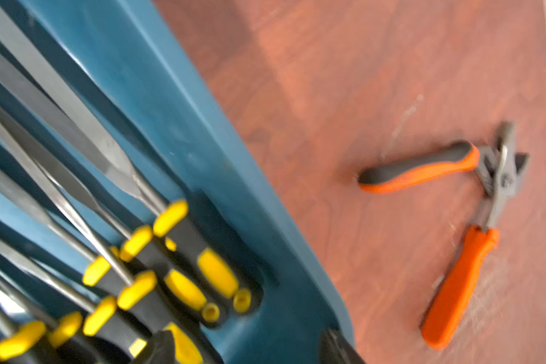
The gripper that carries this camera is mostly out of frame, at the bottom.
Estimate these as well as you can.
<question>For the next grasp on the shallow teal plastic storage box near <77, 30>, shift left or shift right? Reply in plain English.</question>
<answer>Relative to my fingers, the shallow teal plastic storage box near <77, 30> is on my left.</answer>
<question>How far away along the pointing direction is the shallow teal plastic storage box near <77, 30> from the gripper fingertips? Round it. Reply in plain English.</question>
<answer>Depth-wise, along the approach, the shallow teal plastic storage box near <77, 30> lies in front of the fingers by 4 centimeters.</answer>
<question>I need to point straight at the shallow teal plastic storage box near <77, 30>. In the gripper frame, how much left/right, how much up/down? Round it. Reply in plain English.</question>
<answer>To center the shallow teal plastic storage box near <77, 30> on the tool axis, the gripper moves 6 centimeters to the left and 10 centimeters up.</answer>
